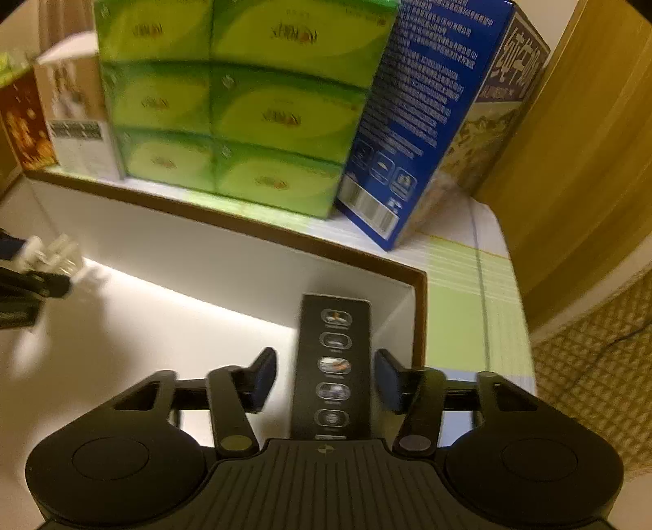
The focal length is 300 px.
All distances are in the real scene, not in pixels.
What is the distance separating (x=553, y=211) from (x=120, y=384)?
65.8cm

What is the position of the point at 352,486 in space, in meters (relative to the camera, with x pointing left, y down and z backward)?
(-0.005, 0.037, -0.045)

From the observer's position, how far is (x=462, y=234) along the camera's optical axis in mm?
383

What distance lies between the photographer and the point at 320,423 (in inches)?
5.70

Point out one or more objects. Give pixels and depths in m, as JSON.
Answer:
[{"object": "black shaver box", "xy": [332, 367], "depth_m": 0.163}]

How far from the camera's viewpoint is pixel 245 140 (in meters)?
0.259

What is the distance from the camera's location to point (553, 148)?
1.080ft

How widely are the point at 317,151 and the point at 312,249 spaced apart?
5.34 inches

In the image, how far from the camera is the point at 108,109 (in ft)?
0.734

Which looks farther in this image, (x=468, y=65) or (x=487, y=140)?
(x=487, y=140)

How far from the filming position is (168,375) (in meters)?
0.085

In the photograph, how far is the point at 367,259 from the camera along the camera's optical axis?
0.166 m

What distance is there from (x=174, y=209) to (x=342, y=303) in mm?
118

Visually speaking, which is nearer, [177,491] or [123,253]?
[177,491]

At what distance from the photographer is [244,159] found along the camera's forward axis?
279 mm

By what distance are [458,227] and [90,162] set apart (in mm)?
503

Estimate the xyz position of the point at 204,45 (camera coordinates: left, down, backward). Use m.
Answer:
(0.097, -0.188, -0.176)
